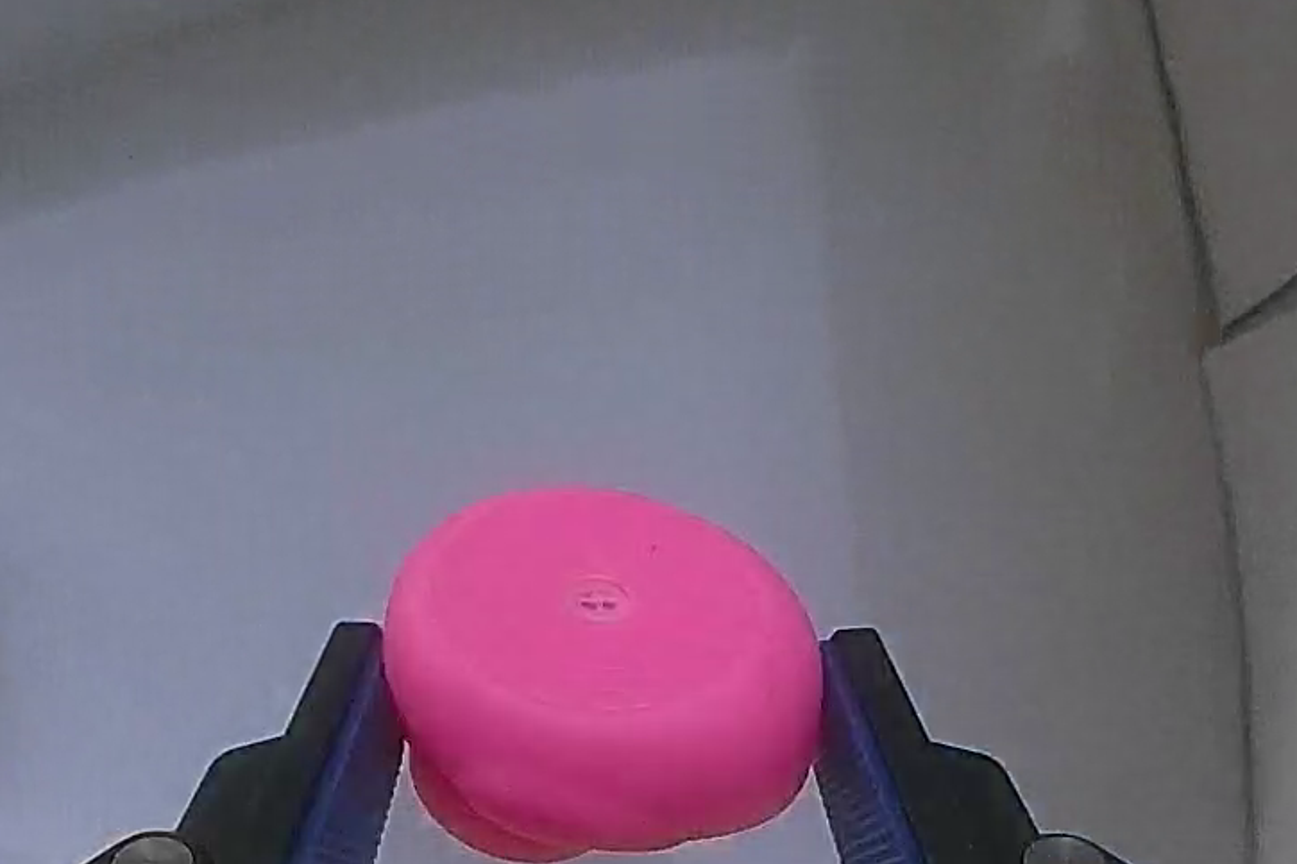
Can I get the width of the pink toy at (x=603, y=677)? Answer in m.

That'd be about 0.04 m.

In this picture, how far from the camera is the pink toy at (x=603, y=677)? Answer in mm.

101 mm.

